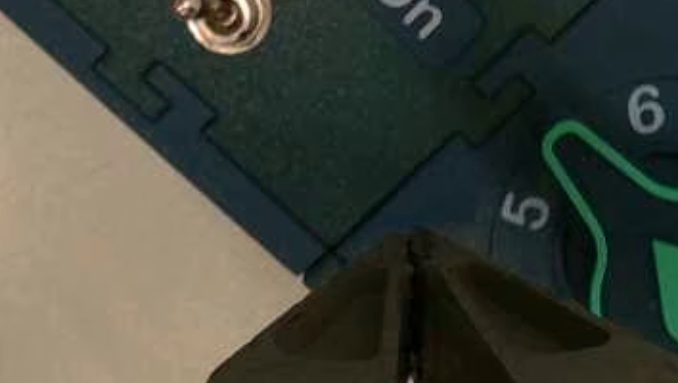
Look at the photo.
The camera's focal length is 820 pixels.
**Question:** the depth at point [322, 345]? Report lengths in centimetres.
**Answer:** ~9.1 cm

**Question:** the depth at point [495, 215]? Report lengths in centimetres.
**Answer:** ~17.1 cm

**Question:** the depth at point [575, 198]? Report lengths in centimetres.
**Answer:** ~14.8 cm

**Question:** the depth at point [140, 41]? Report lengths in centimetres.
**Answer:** ~16.2 cm

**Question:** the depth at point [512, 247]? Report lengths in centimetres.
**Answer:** ~17.4 cm

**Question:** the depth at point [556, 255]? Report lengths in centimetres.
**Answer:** ~17.4 cm

